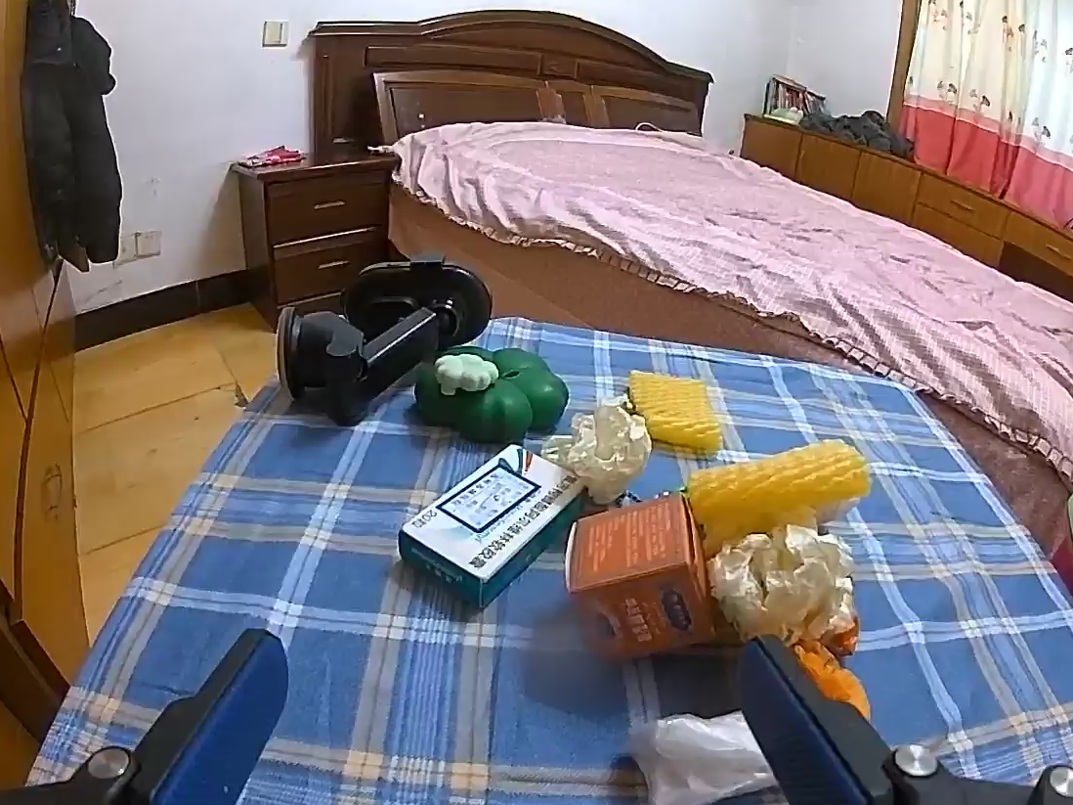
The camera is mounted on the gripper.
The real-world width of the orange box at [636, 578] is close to 0.050 metres.
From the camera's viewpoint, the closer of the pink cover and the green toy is the green toy.
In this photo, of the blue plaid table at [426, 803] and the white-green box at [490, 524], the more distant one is the white-green box.
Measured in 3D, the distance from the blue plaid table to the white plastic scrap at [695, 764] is 0.092 metres.
